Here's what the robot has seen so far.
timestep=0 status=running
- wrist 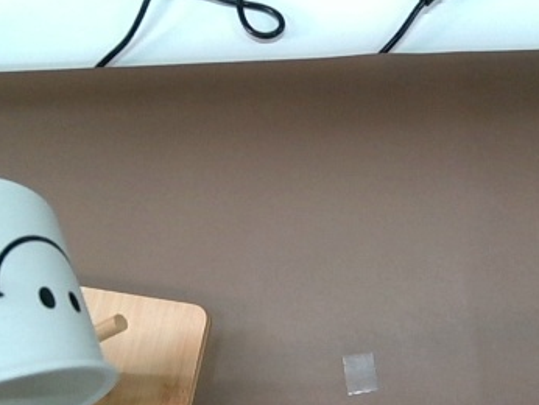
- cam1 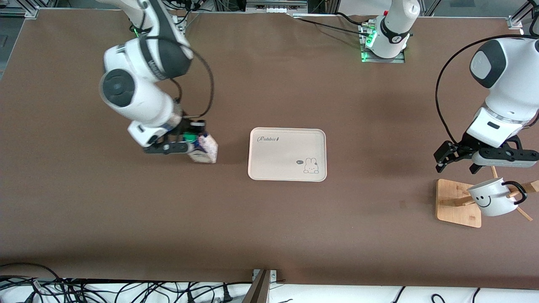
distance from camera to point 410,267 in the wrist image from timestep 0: 480 millimetres
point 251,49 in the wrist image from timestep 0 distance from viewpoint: 585 millimetres
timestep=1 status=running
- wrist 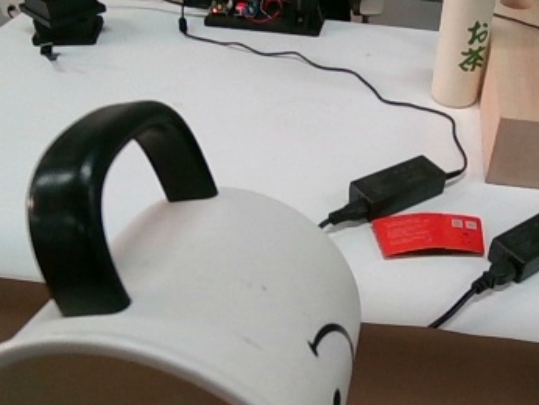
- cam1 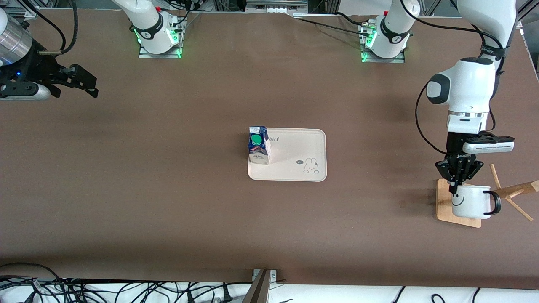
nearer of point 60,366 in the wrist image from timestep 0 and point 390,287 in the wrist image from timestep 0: point 60,366 in the wrist image from timestep 0
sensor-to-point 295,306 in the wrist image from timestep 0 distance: 485 millimetres
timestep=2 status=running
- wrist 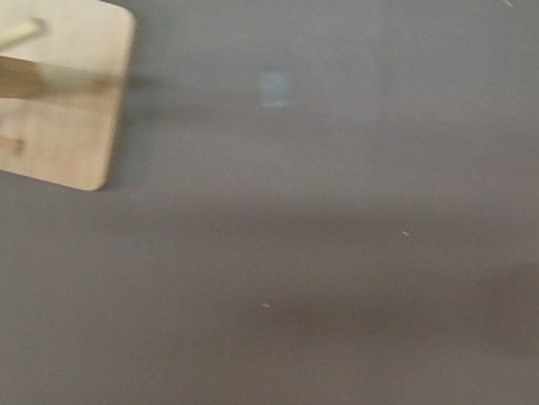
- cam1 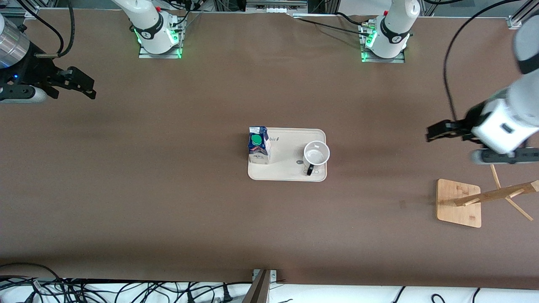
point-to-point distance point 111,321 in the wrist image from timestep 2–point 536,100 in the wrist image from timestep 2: 440 millimetres
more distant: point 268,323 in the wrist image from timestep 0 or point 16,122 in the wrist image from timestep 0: point 16,122 in the wrist image from timestep 0
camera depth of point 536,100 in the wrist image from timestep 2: 516 millimetres
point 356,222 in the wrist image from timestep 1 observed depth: 656 millimetres
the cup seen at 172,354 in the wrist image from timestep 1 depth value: 115 millimetres
